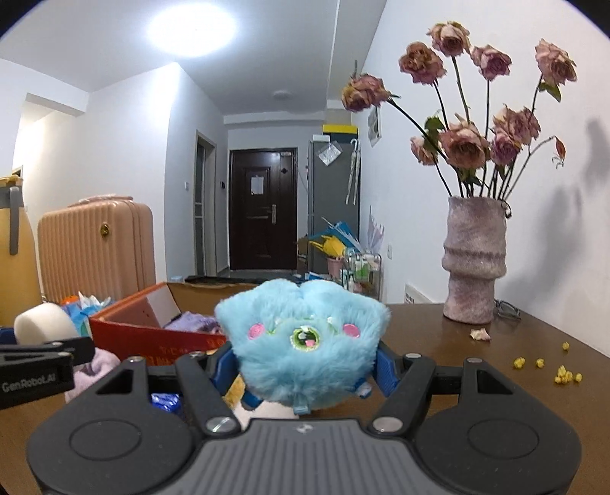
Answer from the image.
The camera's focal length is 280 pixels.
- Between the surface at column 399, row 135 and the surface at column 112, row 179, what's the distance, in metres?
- 2.885 metres
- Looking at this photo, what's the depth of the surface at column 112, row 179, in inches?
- 97.4 inches
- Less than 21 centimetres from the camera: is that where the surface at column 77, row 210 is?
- No
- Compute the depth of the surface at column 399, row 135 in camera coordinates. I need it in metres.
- 1.537 metres
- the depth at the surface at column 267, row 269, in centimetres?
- 503.1 centimetres
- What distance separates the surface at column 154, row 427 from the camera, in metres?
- 0.050 metres
